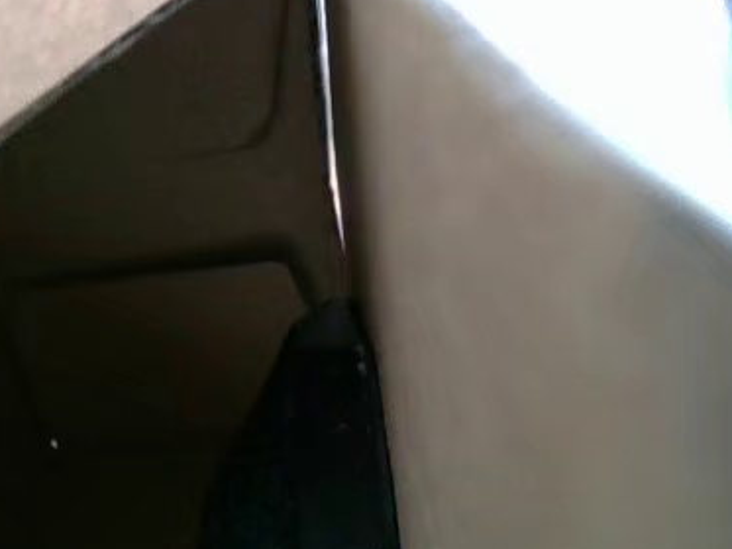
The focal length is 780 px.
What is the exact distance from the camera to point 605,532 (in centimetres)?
7.6

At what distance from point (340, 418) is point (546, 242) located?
24 millimetres

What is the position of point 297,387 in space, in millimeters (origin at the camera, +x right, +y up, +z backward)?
(-6, -10, -69)

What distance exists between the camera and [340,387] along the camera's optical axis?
0.228ft

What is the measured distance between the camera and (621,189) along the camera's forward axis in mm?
50

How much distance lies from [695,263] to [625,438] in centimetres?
2.9

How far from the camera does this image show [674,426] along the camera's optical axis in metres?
0.063

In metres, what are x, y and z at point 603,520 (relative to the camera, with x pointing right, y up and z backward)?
(0.022, -0.023, -0.076)

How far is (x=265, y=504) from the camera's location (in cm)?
6.1

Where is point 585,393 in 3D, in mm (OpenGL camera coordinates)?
(20, -11, -73)

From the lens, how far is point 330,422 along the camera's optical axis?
67 mm

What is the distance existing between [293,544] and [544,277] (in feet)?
0.089

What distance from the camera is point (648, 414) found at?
2.69 inches

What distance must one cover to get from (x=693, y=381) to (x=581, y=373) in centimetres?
2.5

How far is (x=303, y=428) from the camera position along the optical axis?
0.215 ft

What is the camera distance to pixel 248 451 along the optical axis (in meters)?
0.066
